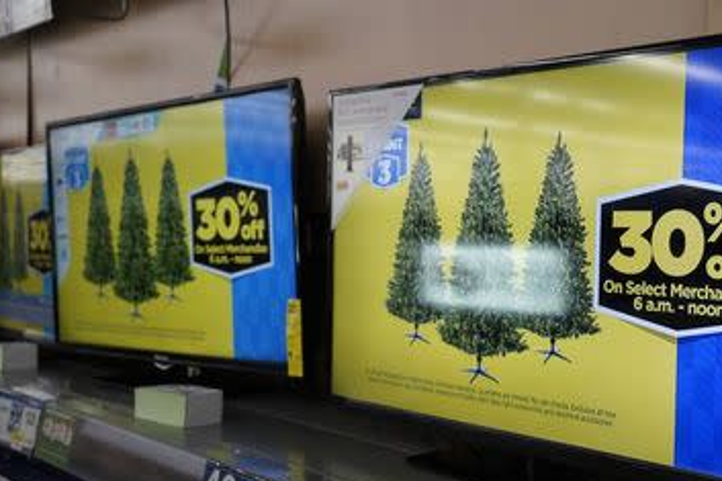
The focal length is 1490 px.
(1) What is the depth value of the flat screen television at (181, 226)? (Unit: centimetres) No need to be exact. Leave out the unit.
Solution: 276
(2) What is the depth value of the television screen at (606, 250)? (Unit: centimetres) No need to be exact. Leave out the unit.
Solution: 190
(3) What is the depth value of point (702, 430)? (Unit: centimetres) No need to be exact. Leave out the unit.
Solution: 180
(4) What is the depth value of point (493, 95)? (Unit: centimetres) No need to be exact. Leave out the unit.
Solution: 207
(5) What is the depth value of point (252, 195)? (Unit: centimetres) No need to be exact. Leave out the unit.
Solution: 259
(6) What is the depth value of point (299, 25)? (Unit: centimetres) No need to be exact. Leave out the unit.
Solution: 285
